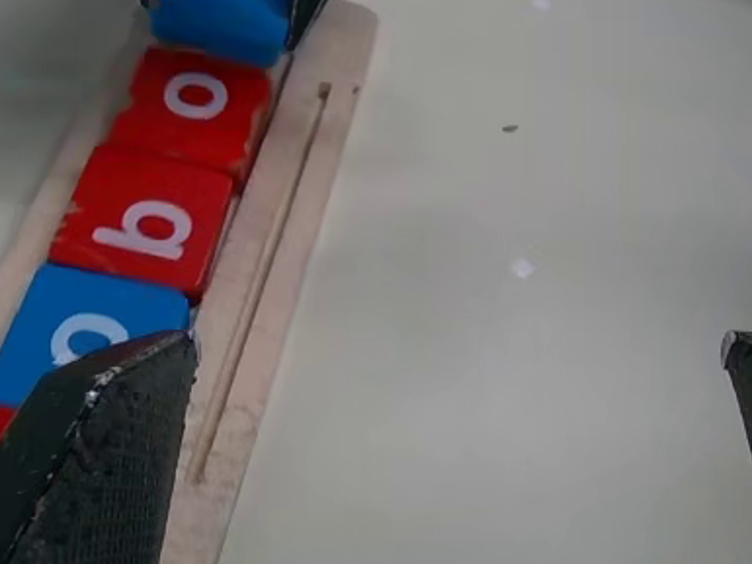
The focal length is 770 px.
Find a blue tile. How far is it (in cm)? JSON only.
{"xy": [221, 4], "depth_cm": 17.5}
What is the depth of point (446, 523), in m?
0.150
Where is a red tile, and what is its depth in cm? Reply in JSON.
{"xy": [143, 221], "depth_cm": 16.1}
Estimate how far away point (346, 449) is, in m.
0.154
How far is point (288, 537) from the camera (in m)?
0.143
